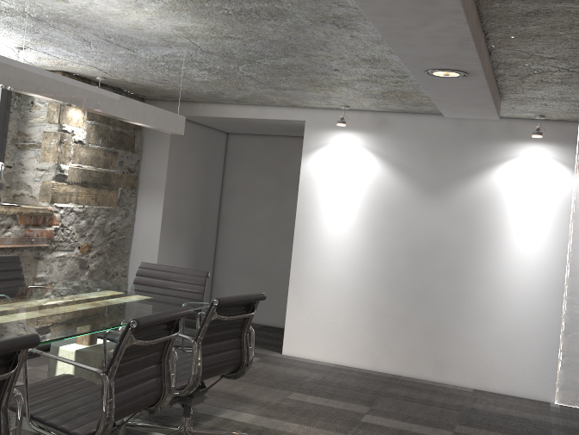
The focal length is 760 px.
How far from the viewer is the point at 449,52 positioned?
3365 mm

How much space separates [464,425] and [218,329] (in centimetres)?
220

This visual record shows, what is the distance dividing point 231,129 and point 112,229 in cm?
187

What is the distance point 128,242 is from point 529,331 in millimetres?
3538

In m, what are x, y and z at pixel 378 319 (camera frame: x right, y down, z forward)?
(0.73, 0.83, 6.43)

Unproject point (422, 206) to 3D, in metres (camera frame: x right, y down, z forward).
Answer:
(1.09, -0.10, 6.34)

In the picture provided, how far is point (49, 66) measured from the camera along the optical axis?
18.7 feet

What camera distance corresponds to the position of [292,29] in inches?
149

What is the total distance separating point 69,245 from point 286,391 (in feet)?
7.06

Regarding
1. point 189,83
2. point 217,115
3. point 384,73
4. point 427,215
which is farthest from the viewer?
point 217,115

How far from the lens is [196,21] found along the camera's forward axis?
3789 mm

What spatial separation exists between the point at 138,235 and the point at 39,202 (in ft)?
4.57

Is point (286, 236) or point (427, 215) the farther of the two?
point (286, 236)

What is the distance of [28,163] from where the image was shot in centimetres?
589

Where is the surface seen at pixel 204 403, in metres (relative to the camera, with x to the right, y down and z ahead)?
(-0.53, 1.15, 4.79)

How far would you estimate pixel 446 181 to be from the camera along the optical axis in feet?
20.6

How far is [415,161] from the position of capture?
636 cm

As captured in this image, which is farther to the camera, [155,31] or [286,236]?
[286,236]

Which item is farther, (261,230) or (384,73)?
(261,230)

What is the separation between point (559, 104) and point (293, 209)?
3383mm

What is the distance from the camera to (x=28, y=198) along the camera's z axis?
5.89 metres

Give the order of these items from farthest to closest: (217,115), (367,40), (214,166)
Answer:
(214,166)
(217,115)
(367,40)

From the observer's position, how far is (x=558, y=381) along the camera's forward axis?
18.6 feet
